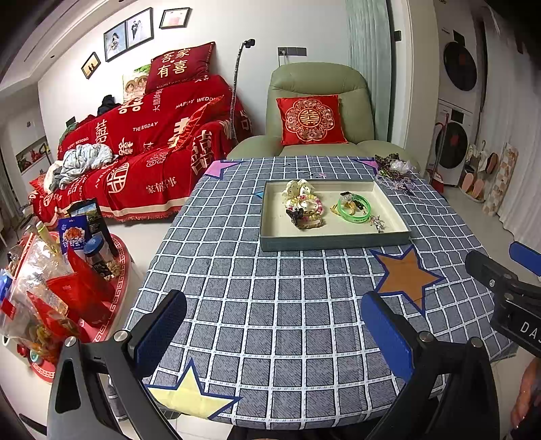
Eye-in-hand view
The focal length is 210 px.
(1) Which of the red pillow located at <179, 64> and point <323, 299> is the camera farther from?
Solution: red pillow located at <179, 64>
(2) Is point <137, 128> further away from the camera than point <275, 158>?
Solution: Yes
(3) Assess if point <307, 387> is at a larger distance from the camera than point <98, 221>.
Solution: No
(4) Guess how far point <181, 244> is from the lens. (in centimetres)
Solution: 40.1
